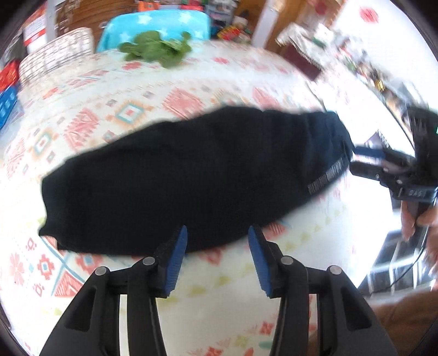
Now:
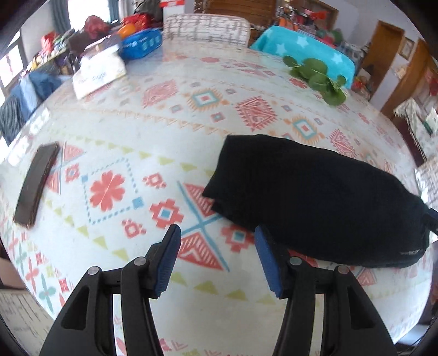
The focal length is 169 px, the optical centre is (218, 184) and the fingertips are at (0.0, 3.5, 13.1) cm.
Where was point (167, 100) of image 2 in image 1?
[20, 163]
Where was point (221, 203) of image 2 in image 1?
[60, 241]
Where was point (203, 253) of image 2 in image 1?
[75, 286]
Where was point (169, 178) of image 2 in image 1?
[35, 237]
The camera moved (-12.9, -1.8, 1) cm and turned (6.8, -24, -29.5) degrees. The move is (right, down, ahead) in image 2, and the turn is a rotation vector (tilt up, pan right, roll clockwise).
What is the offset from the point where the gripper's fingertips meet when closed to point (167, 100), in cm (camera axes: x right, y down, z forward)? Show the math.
In image 1: (20, 163)
Lens distortion: too large to triangulate
Estimated depth ≈ 26.4 cm
Right of the camera ≈ -9.0 cm
Down from the camera ≈ -15.0 cm
From the fingertips = (right, down, depth) − fingertips = (-9.0, -15.0, 26.4) − (0.0, 3.5, 13.1) = (-9.0, -18.5, 13.3) cm
Between the fingers? no
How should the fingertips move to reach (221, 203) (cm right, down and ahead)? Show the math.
In image 1: (60, 241)
Lens distortion: too large to triangulate
Estimated depth ≈ 16.3 cm
Right of the camera = (x − centre x) × depth ÷ focal length = (221 − 218) × 16.3 ÷ 169 = 0.3 cm
Down from the camera = (y − centre y) × depth ÷ focal length = (203 − 184) × 16.3 ÷ 169 = 1.8 cm
From the fingertips = (right, down, depth) − fingertips = (0.3, 1.8, 16.3) − (0.0, 3.5, 13.1) = (0.3, -1.7, 3.2) cm
Between the fingers? no
